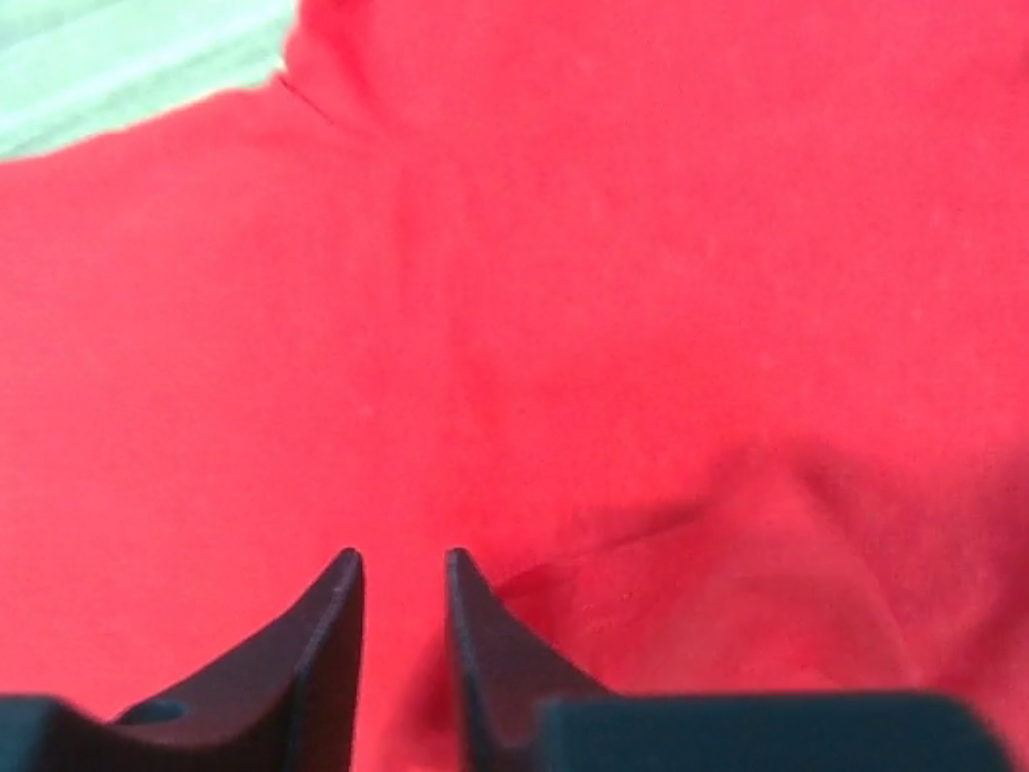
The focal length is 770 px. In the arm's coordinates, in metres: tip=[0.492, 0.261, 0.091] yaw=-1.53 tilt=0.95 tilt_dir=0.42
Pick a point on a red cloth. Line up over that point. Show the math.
Red cloth: pixel (646, 297)
Where the gripper would land: (526, 532)
Offset right in the picture ≈ 0.033 m
Offset up in the picture ≈ 0.060 m
Picture right, in the arm's axes = (cos(yaw), sin(yaw)) = (cos(-1.53), sin(-1.53)) = (0.041, -0.999)
Picture up, in the arm's axes = (-sin(yaw), cos(yaw)) = (0.999, 0.041)
Move = offset right * picture right + offset up * picture up = 0.033 * (0.041, -0.999) + 0.060 * (0.999, 0.041) = (0.061, -0.031) m
Goal = tip + move = (0.492, 0.261) + (0.061, -0.031) = (0.553, 0.230) m
Distance to move = sqrt(0.061^2 + (-0.031)^2) = 0.068 m
Lined up before the move (within 0.02 m)? 0.068 >= 0.02, so no
